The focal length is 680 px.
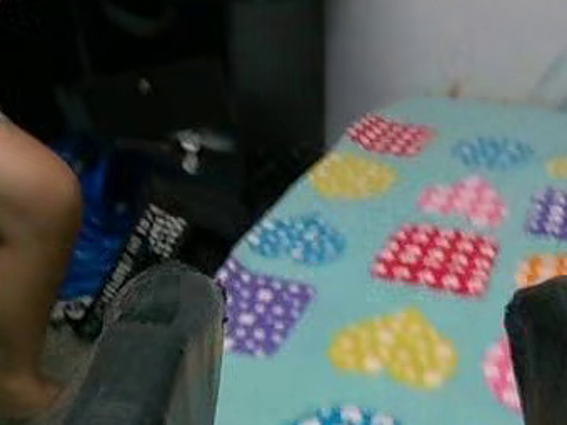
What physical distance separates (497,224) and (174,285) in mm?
839

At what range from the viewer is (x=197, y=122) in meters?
1.144

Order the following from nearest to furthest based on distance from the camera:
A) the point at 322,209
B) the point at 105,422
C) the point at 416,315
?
the point at 105,422, the point at 416,315, the point at 322,209

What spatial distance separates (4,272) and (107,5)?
1.454 feet

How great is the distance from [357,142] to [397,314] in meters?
0.446

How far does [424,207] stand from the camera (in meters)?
0.915

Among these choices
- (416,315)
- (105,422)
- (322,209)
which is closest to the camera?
(105,422)

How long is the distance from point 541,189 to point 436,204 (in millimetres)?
162

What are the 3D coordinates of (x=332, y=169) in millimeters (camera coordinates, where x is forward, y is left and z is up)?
(1018, -74, 62)

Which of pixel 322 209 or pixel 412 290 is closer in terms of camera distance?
pixel 412 290

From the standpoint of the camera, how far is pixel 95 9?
3.701 ft

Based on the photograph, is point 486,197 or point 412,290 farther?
point 486,197

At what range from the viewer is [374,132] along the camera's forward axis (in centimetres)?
114.5

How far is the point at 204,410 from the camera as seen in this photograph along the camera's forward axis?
0.086 m

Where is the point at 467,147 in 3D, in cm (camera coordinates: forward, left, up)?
(108.8, -29.7, 10.3)

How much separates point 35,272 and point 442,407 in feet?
2.010

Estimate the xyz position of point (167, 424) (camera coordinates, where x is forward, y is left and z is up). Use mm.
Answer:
(64, 11, -20)

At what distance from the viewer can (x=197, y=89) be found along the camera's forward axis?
3.656 feet

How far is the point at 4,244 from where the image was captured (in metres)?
0.928

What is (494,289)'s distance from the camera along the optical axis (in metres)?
0.746

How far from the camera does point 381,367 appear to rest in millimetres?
638

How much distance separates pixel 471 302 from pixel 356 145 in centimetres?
43.0

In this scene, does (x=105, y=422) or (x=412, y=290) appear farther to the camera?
(x=412, y=290)
